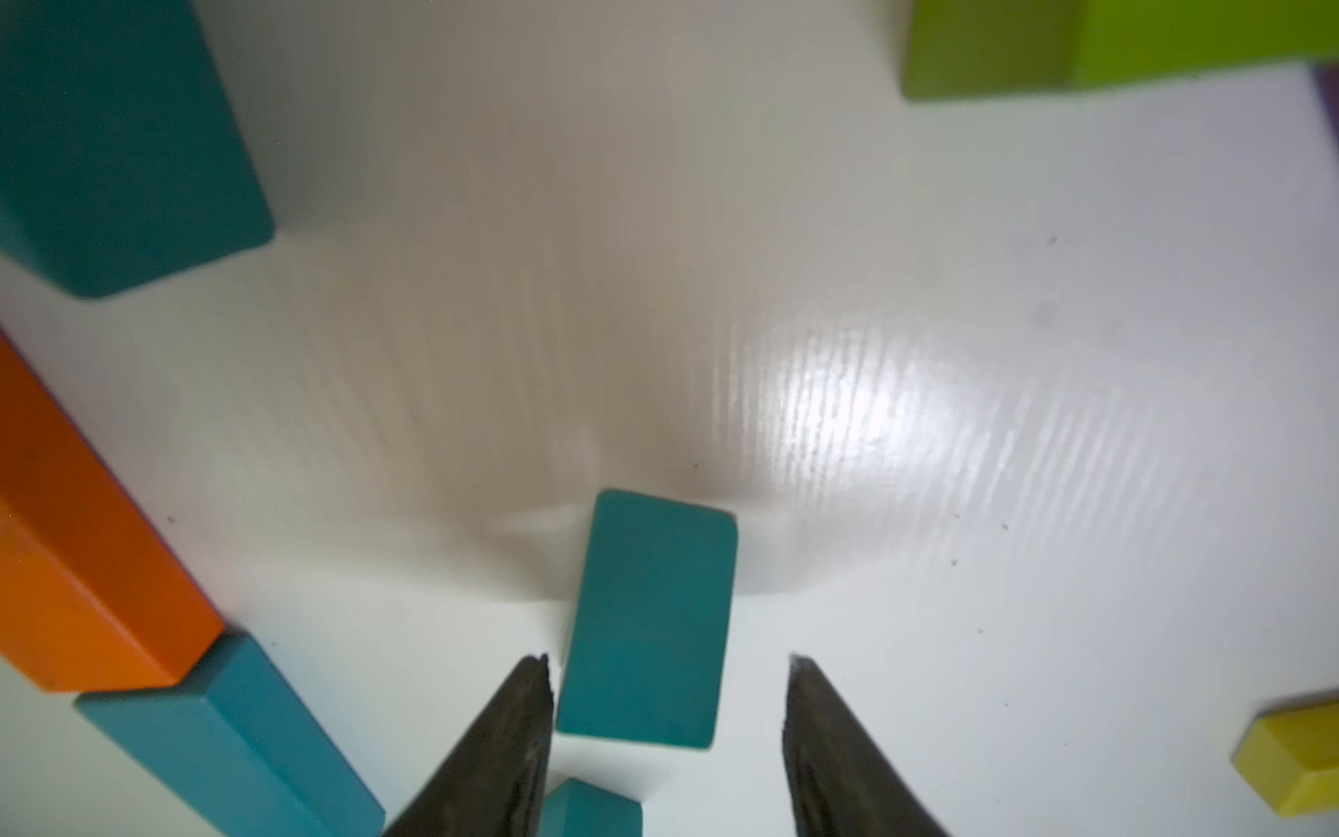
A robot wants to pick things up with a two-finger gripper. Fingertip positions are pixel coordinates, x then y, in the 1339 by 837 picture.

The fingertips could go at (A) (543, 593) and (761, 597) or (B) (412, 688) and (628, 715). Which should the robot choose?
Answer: A

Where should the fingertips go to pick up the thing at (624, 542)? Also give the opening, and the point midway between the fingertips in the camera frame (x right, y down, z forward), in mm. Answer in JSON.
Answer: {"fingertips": [[523, 562], [775, 603]], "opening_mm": 52, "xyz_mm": [-3, 32, 95]}

